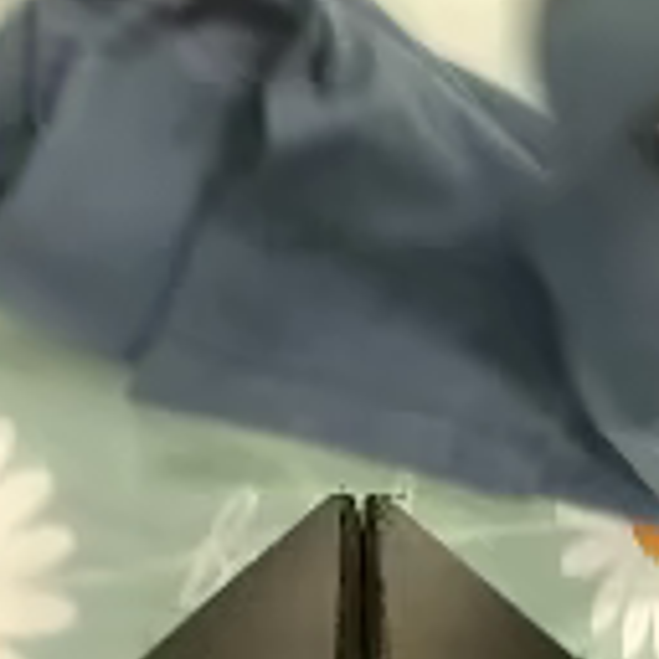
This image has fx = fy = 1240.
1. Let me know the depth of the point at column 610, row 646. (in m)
Depth: 0.482 m.
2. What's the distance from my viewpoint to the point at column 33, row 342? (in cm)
It's 36.5 cm away.
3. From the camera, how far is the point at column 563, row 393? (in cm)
The point at column 563, row 393 sits about 48.0 cm away.
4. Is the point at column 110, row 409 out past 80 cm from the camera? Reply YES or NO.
NO
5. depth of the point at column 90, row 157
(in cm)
It's 37.9 cm away.
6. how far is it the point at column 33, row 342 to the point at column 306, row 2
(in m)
Just about 0.147 m.
